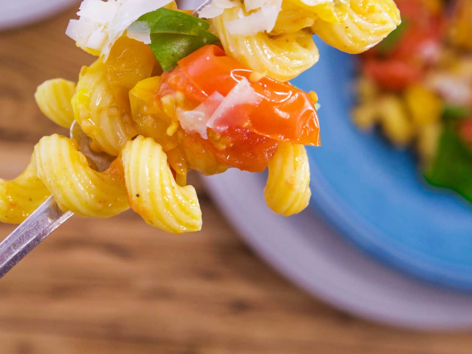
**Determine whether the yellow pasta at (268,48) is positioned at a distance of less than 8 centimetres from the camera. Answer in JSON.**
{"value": false}

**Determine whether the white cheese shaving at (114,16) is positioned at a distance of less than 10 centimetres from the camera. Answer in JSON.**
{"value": false}

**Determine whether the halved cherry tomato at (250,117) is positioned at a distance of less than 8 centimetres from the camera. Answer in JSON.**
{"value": false}

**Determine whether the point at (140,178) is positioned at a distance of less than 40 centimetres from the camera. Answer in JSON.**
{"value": true}

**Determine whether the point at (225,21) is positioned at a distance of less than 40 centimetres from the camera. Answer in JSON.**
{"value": true}

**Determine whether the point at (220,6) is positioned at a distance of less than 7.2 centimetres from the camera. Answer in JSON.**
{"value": false}

